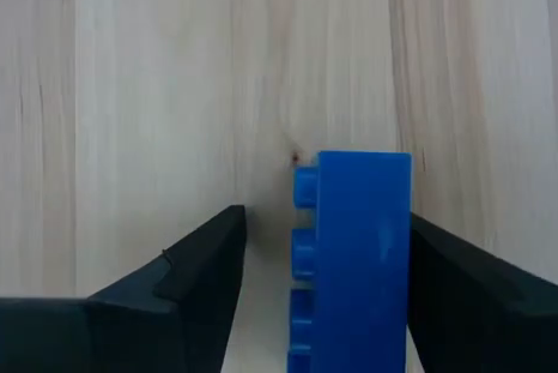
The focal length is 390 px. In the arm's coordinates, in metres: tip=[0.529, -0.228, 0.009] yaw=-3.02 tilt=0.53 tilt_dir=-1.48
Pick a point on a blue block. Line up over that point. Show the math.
Blue block: at (349, 252)
Where the gripper would land: (312, 228)
Gap right in the image: about 0.004 m
Gap up in the image: about -0.005 m
Image right, in the arm's axes = (cos(yaw), sin(yaw)) = (cos(-3.02), sin(-3.02)) = (-0.993, -0.121)
Image up, in the arm's axes = (-sin(yaw), cos(yaw)) = (0.121, -0.993)
Move = gap right * image right + gap up * image up = 0.004 * (-0.993, -0.121) + (-0.005) * (0.121, -0.993) = (-0.005, 0.004) m
Target = tip + move = (0.529, -0.228) + (-0.005, 0.004) = (0.524, -0.224) m
Length of the move = sqrt((-0.005)^2 + 0.004^2) = 0.006 m
Lined up already (within 0.02 m)? 0.006 < 0.02, so yes
